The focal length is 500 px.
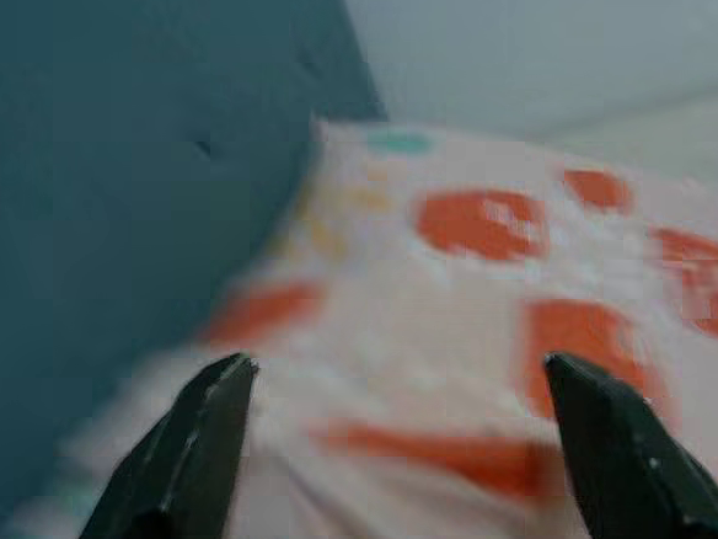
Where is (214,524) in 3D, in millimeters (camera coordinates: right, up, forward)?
(-24, -42, 83)

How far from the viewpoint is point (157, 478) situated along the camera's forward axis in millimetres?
72

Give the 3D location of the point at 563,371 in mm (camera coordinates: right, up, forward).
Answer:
(43, -21, 104)

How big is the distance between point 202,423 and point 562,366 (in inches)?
2.87

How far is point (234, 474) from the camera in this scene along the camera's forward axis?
0.10m

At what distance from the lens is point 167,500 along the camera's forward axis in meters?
0.07

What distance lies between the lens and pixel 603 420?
85 mm

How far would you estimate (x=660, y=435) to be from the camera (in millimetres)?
76

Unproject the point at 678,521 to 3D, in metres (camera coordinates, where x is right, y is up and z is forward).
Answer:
(0.043, -0.034, 0.066)

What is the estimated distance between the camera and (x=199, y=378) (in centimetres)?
9.3

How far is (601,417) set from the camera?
8.6 centimetres

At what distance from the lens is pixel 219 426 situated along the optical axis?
3.53 inches

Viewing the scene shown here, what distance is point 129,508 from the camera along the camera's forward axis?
2.66 inches
